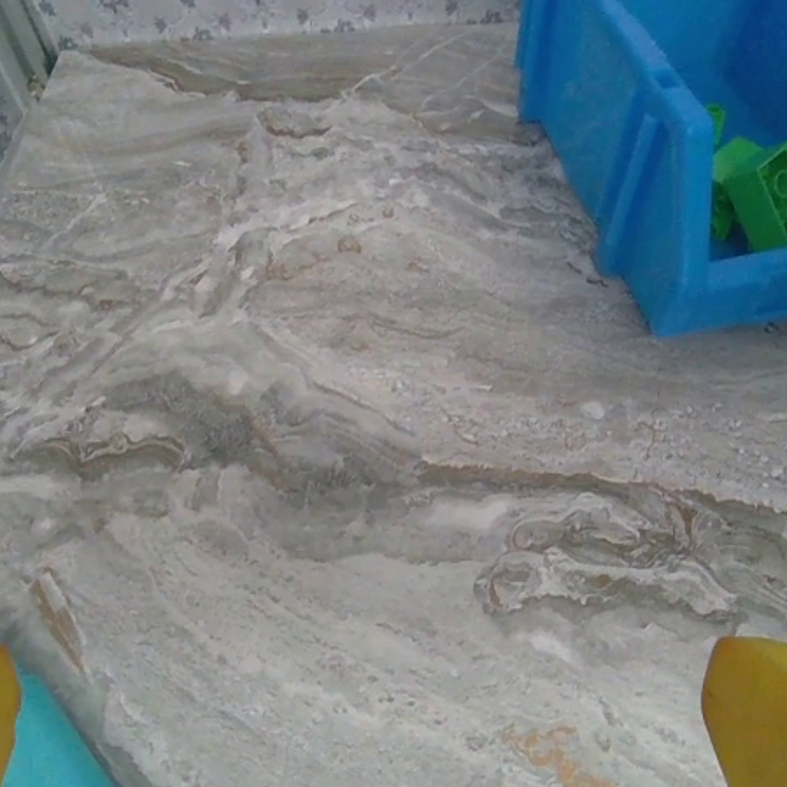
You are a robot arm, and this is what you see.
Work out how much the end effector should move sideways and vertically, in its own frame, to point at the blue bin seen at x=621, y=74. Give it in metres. right: 0.119 and up: 0.081
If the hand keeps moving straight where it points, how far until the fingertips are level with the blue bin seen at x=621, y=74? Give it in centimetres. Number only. 27.7
